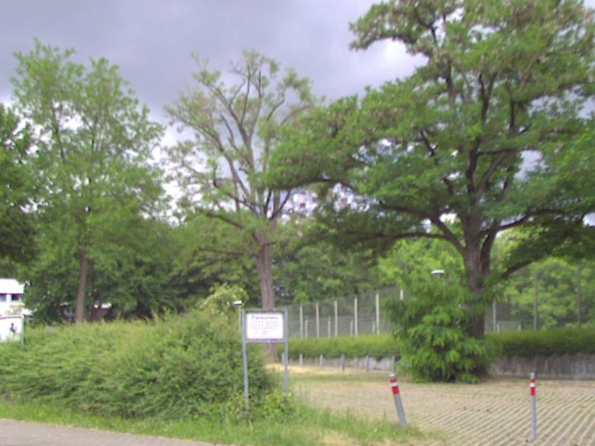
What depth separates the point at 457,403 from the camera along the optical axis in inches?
722

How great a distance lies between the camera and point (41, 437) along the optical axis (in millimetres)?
12845

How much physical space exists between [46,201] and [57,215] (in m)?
0.89

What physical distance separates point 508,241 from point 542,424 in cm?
1313

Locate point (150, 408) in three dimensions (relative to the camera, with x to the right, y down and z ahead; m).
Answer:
(-2.42, 2.96, 14.02)

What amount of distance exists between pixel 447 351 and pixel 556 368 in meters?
4.14

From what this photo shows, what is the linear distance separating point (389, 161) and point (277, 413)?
39.2ft

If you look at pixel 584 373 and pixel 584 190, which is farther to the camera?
pixel 584 373

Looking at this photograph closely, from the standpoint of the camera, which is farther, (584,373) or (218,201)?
(218,201)

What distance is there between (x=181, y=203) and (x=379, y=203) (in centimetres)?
1561

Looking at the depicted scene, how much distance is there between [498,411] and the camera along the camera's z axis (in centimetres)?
1663

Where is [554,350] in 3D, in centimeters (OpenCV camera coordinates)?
(846, 413, 2934)

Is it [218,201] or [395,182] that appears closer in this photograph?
[395,182]

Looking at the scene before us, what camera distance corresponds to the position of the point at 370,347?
4162 cm

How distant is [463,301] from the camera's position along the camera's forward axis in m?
26.5

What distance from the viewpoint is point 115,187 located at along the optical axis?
35.7 metres

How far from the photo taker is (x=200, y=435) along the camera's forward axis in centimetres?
1269

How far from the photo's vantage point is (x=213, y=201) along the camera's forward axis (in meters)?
41.8

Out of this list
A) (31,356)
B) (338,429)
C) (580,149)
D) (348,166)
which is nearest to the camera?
(338,429)

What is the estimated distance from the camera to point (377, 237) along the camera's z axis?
2988 cm

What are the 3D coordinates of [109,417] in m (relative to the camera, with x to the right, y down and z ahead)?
(-3.19, 3.21, 14.44)

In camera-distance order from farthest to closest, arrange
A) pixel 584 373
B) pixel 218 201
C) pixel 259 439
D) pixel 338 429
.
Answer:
pixel 218 201 > pixel 584 373 > pixel 338 429 > pixel 259 439

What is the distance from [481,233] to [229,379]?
15288mm
